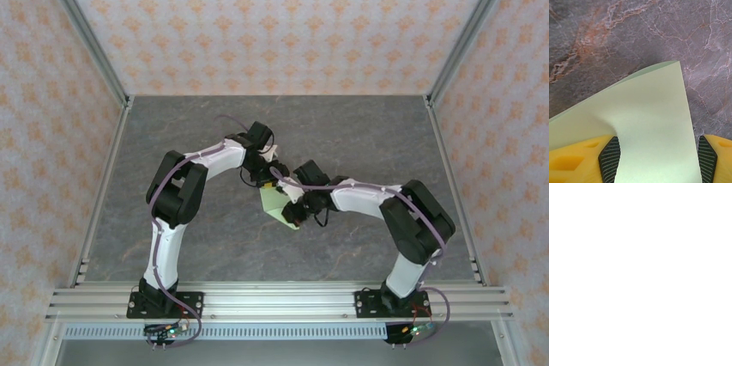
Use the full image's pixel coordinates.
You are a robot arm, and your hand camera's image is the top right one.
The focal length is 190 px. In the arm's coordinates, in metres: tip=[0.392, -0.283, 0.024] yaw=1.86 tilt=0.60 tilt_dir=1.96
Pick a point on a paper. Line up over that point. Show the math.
Paper: pixel (648, 115)
Spot straight below the gripper: (648, 132)
Gap right in the picture ≈ 0.001 m
Gap up in the picture ≈ 0.010 m
Picture right, in the arm's axes = (cos(yaw), sin(yaw)) = (cos(1.86), sin(1.86)) = (-0.285, 0.958)
Picture up, in the arm's axes = (-sin(yaw), cos(yaw)) = (-0.958, -0.285)
Move = gap right × picture right + gap up × picture up = 0.001 × (-0.285, 0.958) + 0.010 × (-0.958, -0.285) = (-0.010, -0.002) m
Target = tip + move = (0.392, -0.283) + (-0.010, -0.002) = (0.382, -0.285) m
Length of the move = √((-0.010)² + (-0.002)²) = 0.010 m
Already lined up (within 0.02 m)? 0.010 < 0.02, so yes
